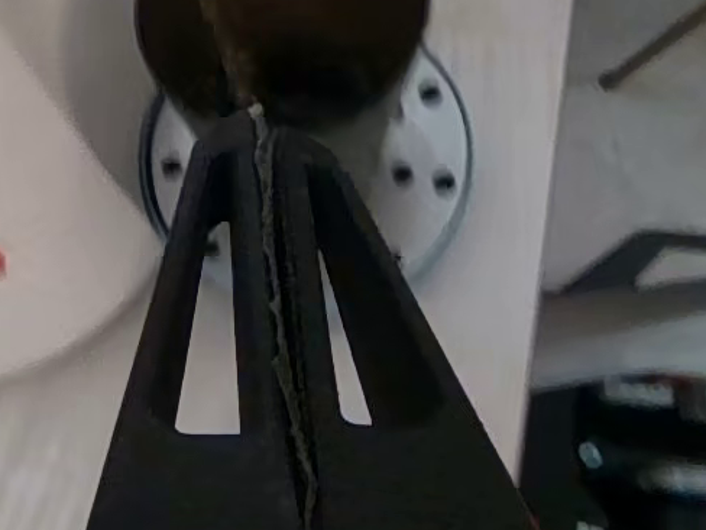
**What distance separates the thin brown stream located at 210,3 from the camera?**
Depth: 22.7cm.

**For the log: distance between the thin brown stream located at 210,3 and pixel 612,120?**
It's about 105.2cm.

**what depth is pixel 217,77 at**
I'd say 23.8cm.

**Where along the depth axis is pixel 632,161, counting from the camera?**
120.4cm, roughly.

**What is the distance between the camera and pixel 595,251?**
Approximately 118.1cm.

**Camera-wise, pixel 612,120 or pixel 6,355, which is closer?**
Pixel 6,355 sits closer.

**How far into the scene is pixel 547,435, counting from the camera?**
90.1cm or so.

